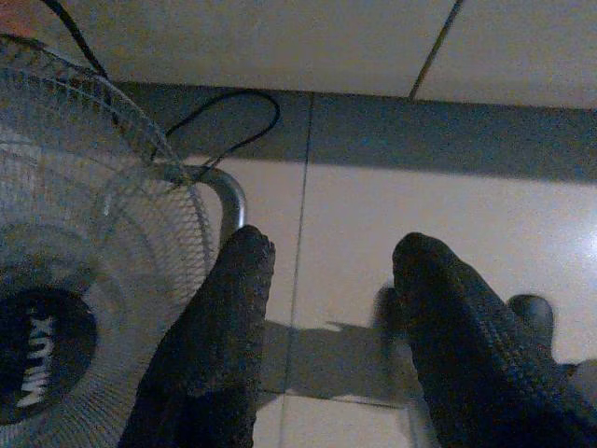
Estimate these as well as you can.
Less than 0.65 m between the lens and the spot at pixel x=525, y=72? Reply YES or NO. YES
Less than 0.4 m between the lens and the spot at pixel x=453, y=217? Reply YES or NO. NO
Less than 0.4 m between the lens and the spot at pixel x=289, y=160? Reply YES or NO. NO
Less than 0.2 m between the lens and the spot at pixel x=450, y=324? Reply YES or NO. YES
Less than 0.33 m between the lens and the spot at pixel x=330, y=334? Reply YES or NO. NO
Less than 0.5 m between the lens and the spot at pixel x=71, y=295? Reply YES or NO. YES
